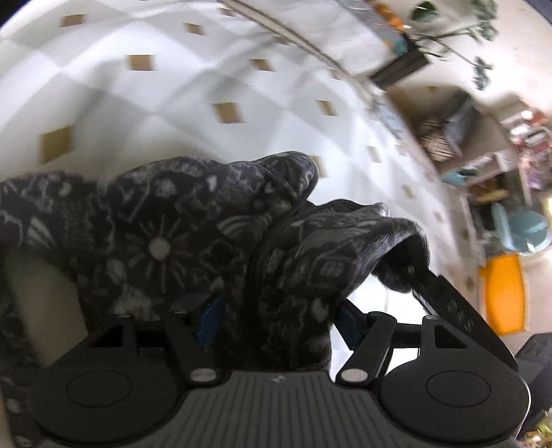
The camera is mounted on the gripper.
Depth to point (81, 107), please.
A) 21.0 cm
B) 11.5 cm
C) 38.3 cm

A

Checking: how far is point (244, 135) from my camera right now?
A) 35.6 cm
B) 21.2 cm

A

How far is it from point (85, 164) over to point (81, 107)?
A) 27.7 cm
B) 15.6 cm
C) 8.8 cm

C

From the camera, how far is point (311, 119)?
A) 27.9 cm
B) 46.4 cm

B

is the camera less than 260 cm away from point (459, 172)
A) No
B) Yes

B

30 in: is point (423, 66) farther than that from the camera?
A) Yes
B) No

A

